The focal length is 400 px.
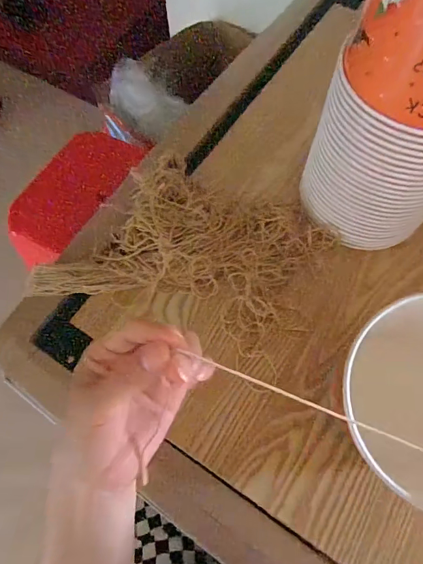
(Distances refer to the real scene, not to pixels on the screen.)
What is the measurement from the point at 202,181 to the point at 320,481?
1.259 ft

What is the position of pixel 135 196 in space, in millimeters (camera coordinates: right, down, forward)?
(-96, -107, 499)

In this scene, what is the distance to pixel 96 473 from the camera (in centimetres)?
23.4

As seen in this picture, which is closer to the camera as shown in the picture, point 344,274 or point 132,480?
point 132,480

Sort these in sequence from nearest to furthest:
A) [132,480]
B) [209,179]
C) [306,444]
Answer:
[132,480] < [306,444] < [209,179]

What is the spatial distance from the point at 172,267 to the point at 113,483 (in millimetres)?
264

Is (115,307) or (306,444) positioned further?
(115,307)

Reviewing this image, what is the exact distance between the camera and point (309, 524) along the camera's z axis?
0.386m

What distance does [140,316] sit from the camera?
465 mm

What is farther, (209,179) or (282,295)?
(209,179)

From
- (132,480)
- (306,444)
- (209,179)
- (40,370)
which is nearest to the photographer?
(132,480)

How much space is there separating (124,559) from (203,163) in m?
0.462

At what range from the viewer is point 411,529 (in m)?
0.380

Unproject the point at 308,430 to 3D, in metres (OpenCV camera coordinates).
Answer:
(0.101, 0.155, 0.415)

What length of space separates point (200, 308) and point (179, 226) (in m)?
0.102

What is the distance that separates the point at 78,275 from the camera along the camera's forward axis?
0.480 m

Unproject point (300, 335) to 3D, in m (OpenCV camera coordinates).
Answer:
(0.102, 0.061, 0.454)

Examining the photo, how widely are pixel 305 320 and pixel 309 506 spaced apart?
189mm

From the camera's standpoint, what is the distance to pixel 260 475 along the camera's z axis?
0.403 m

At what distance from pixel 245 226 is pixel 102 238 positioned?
181 millimetres

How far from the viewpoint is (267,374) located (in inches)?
17.33

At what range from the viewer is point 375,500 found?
0.391 m

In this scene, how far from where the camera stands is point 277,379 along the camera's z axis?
439 millimetres
